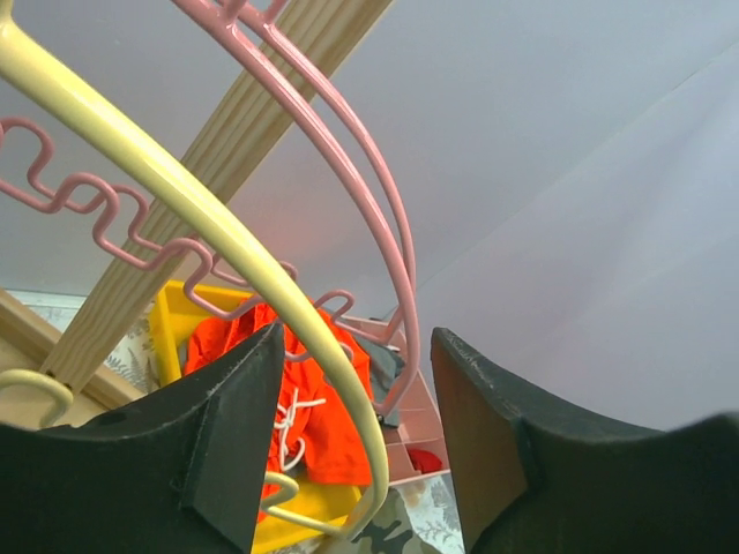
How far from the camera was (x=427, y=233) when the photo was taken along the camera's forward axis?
34.11 inches

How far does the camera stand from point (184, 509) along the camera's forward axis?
67 millimetres

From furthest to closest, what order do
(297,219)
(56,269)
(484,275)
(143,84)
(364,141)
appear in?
(484,275) → (297,219) → (56,269) → (143,84) → (364,141)

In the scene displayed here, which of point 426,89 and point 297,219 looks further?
point 297,219

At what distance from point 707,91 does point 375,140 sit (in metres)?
0.57

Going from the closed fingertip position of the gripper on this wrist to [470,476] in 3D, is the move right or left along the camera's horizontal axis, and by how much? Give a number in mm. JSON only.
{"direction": "right", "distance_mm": 25}

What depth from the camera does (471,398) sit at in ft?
0.31

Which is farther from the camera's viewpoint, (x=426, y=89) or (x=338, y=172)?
(x=426, y=89)

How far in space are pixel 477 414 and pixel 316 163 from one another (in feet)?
1.83

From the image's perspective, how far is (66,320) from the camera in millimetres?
571

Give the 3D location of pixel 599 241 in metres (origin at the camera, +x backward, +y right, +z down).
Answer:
(-0.802, 0.427, -0.070)

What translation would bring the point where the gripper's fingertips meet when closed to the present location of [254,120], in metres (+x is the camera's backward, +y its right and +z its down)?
(-0.163, -0.072, -0.129)

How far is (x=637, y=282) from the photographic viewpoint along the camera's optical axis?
0.76m

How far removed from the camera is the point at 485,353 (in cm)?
91.5

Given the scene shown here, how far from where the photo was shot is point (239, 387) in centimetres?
9.5

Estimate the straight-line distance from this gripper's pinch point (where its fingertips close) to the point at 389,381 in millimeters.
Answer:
636

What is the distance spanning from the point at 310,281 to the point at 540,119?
472 mm

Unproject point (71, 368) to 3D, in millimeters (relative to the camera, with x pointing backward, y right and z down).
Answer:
(-481, -310, 94)

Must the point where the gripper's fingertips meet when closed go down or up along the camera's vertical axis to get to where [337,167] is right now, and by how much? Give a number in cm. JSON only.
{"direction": "up", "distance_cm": 6.3}

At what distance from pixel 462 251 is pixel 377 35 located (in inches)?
22.10

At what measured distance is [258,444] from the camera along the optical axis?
11.0cm

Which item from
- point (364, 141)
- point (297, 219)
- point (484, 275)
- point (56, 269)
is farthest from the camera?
point (484, 275)

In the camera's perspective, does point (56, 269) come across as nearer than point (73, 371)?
No

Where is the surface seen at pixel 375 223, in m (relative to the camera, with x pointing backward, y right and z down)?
(-0.196, 0.007, -0.025)

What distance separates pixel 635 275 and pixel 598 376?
184 millimetres

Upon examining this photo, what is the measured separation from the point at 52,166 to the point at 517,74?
1.906 ft

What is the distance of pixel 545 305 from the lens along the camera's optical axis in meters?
0.85
